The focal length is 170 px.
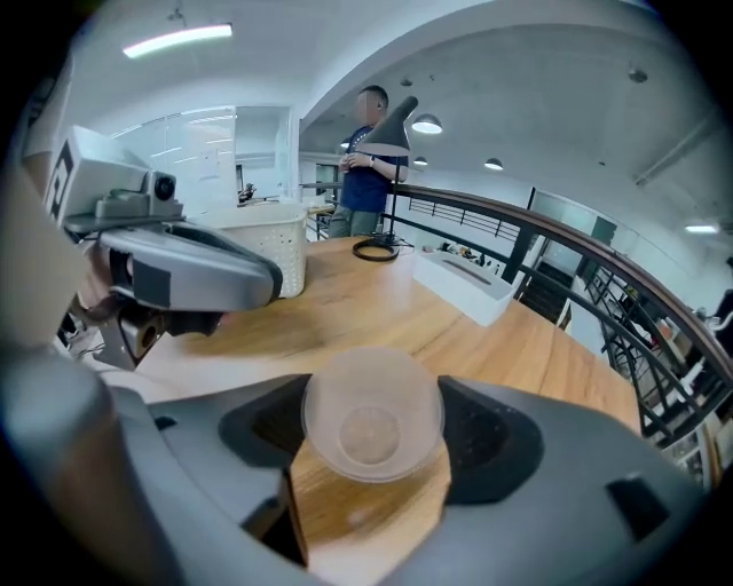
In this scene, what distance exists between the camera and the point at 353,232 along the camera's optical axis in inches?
47.15

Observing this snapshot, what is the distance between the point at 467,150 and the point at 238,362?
633.9 centimetres

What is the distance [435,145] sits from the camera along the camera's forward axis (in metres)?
4.380

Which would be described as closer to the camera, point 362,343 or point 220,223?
point 362,343

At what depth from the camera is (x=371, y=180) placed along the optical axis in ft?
3.309

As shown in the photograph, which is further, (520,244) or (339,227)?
(339,227)

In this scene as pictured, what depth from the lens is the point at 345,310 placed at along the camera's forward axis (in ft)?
0.961

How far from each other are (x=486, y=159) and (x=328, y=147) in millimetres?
4670

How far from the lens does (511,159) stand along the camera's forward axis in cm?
317.4

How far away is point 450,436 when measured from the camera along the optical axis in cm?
6.5

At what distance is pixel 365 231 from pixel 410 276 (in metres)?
0.880

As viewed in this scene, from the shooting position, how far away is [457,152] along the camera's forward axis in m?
4.128

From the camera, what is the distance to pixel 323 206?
1.427 m

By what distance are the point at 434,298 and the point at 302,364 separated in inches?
10.88

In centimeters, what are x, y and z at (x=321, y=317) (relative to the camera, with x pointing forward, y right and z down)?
(27.3, -8.7, 4.2)

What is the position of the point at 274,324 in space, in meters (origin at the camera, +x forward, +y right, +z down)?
(0.246, -0.158, 0.051)

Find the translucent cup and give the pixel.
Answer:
(372, 429)
